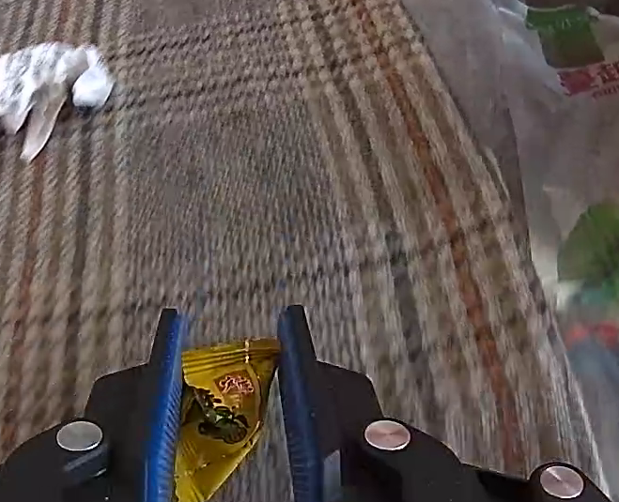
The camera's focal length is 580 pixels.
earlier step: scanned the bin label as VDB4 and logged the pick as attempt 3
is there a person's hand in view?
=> no, there isn't.
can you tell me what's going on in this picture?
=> a gripper with blue-lined jaws is around a small shiny yellow packet above a plaid cloth, with a crumpled white thing and a printed plastic bag nearby.
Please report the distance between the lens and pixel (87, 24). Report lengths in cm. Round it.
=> approx. 21 centimetres
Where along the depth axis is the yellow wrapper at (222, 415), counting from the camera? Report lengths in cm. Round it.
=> approx. 11 centimetres
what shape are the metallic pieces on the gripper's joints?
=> they're round, like little discs.
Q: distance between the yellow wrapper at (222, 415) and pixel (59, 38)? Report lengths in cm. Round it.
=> approx. 18 centimetres
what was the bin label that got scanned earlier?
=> the bin label was VDB4.
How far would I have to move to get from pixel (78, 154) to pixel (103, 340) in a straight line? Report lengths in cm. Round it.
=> approx. 7 centimetres
